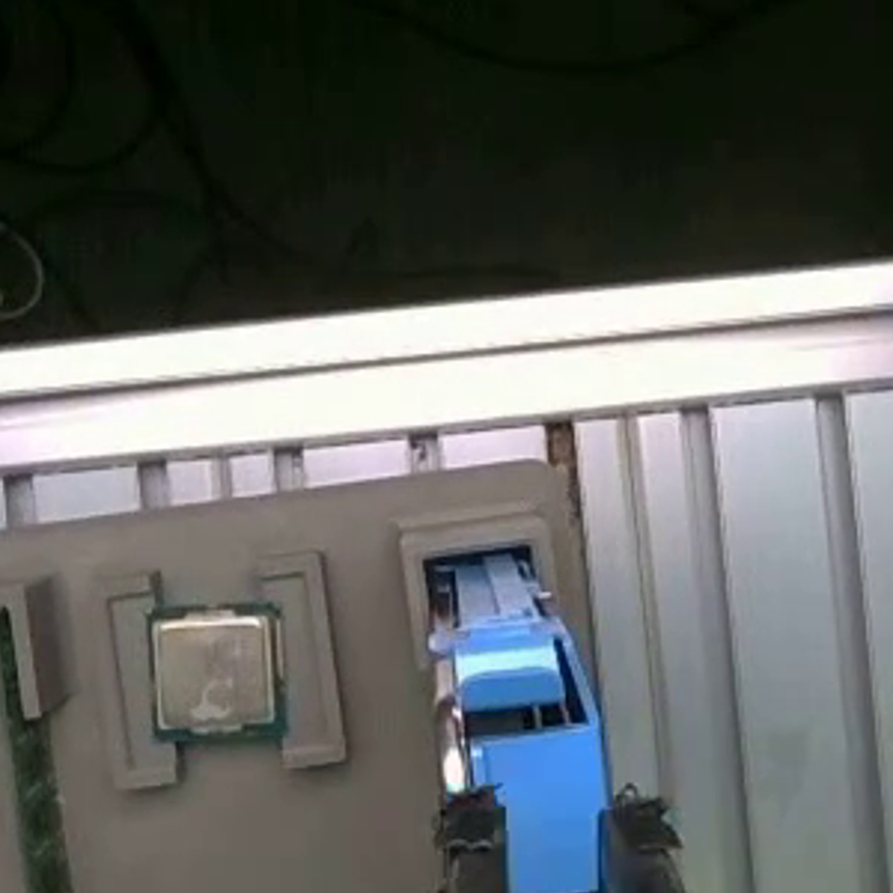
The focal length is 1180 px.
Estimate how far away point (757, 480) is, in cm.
34.2
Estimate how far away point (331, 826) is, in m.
0.333
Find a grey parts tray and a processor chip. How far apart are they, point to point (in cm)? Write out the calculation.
Grey parts tray: pixel (66, 840), depth ≈ 33.3 cm
Processor chip: pixel (218, 653), depth ≈ 32.1 cm
Offset in the image plane ≈ 7.2 cm
Depth offset = 33.3 − 32.1 = 1.2 cm
Total distance = √(offset in the image plane² + depth offset²) = √(7.2² + 1.2²) = 7.3 cm
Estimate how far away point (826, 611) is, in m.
0.342
